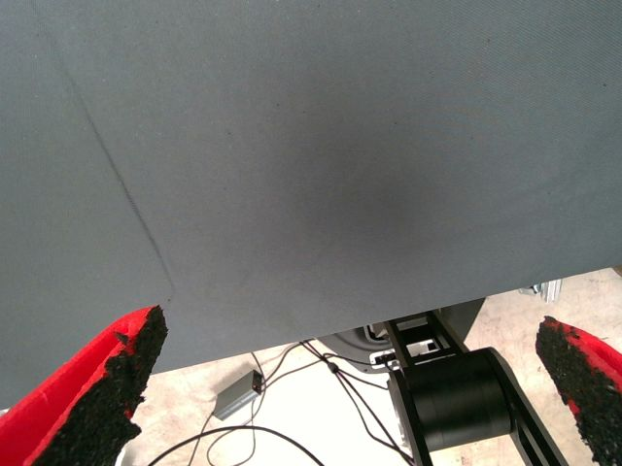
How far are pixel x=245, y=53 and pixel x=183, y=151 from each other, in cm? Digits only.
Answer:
7.0
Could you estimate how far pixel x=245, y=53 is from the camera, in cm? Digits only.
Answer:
21.4
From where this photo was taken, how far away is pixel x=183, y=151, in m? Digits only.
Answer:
0.236
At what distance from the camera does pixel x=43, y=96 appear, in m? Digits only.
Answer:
0.216
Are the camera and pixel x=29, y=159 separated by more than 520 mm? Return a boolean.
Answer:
false
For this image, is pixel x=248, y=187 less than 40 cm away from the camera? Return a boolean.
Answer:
true
